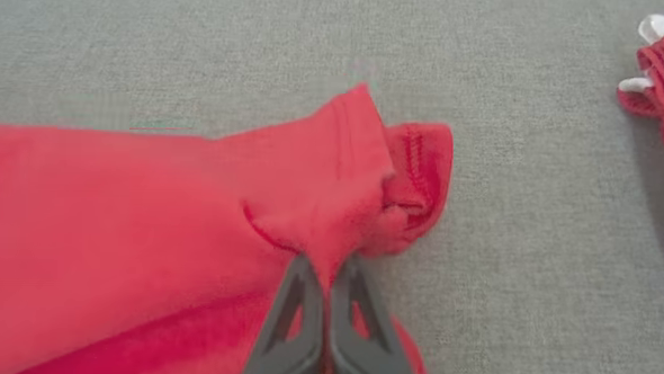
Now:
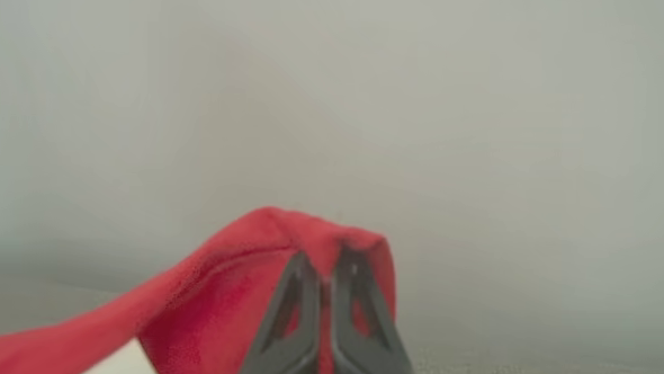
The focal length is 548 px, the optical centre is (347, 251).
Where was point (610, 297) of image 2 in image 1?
out of view
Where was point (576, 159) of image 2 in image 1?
out of view
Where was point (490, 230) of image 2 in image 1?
out of view
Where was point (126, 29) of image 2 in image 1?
out of view
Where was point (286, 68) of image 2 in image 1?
out of view
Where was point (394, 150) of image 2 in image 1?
out of view
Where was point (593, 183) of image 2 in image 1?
out of view
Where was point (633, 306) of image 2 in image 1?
out of view
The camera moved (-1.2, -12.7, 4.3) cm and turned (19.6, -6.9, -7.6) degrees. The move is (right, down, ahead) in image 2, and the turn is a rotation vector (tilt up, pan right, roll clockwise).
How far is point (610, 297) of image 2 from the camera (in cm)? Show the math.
In image 1: out of view, so can't triangulate
Estimated depth ≈ 46.1 cm
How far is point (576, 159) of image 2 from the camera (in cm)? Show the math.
In image 1: out of view, so can't triangulate
Estimated depth ≈ 39.8 cm
